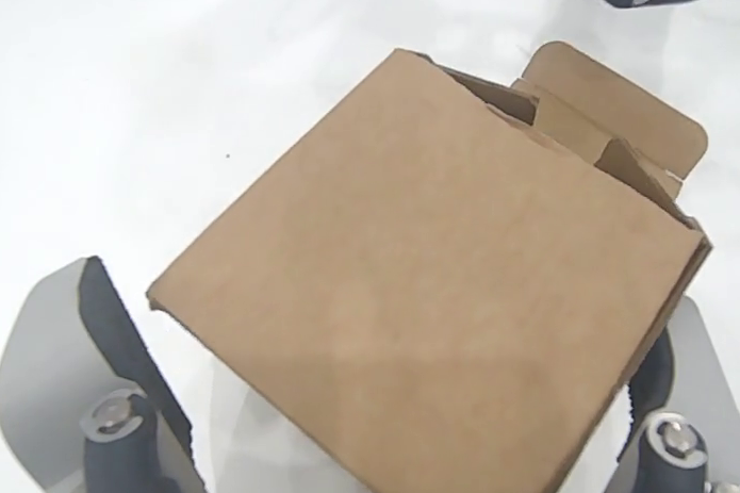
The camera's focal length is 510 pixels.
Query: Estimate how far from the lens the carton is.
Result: 9.3 cm
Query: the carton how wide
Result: 8.2 cm
